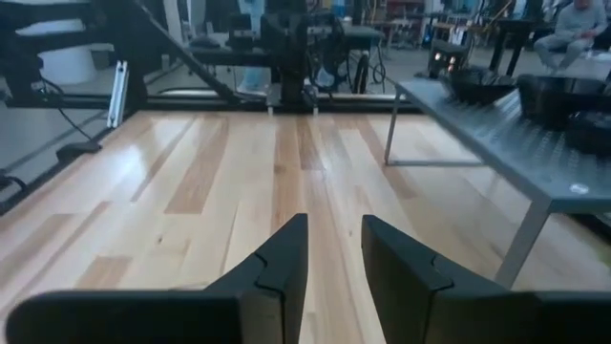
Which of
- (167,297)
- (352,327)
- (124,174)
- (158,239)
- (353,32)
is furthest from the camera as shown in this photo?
(353,32)

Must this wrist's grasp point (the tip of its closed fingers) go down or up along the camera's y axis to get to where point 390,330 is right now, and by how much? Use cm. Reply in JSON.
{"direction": "down", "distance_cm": 2.2}

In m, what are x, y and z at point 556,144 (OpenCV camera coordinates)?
(0.225, -0.026, 0.275)

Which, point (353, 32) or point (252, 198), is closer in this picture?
point (252, 198)

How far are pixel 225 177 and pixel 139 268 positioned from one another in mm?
189

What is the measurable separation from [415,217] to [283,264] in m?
0.364

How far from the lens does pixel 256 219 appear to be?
382 millimetres

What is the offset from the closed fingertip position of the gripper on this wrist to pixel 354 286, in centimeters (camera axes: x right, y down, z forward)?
(3.8, 9.0, 19.0)

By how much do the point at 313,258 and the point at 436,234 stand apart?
156 millimetres

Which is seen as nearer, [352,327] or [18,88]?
[352,327]

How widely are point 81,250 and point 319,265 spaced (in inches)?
9.75

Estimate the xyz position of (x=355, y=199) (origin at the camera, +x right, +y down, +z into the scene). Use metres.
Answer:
(0.071, 0.035, 0.430)

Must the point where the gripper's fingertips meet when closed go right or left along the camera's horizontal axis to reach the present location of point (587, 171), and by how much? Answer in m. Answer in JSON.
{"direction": "right", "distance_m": 0.201}

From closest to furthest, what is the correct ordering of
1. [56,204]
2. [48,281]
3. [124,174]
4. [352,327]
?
[352,327]
[48,281]
[56,204]
[124,174]

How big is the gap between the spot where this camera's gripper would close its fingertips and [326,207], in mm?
303

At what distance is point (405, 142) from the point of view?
611 mm

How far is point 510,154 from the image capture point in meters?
0.253

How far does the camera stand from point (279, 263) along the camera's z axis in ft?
0.230

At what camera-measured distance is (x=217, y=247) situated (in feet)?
1.099

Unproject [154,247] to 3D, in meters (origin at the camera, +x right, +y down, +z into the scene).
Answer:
(-0.160, 0.079, 0.330)

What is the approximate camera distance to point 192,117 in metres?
0.699

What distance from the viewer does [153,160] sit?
50.7cm

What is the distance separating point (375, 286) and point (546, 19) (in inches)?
170.72

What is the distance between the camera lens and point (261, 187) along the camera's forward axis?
0.447 metres

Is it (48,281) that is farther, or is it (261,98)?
(261,98)

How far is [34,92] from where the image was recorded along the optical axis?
765 mm

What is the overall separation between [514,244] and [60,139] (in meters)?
0.715
